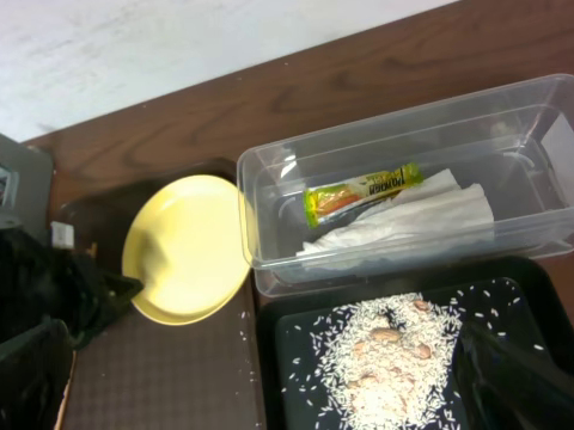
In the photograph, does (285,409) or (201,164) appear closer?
(285,409)

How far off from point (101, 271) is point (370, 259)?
0.283 meters

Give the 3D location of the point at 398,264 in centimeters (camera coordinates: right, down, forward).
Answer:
(11.3, 5.1, 40.6)

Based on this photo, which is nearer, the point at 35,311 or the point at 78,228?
the point at 35,311

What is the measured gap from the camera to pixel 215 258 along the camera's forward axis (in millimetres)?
467

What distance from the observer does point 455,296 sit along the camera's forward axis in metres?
0.393

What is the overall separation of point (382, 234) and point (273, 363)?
0.177 m

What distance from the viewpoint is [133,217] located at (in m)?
0.522

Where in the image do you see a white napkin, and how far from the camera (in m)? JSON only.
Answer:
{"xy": [417, 221], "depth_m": 0.413}

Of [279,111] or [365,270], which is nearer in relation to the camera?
[365,270]

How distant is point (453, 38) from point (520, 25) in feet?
0.255

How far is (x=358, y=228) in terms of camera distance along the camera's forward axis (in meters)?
0.423

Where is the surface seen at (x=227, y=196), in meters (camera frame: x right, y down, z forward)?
(-0.076, -0.024, 0.491)

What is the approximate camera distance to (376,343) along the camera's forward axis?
391 mm

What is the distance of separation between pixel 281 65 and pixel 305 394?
1.455ft

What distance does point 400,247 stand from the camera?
374 millimetres

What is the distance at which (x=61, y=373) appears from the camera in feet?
0.293

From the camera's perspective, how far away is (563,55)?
47.6 cm
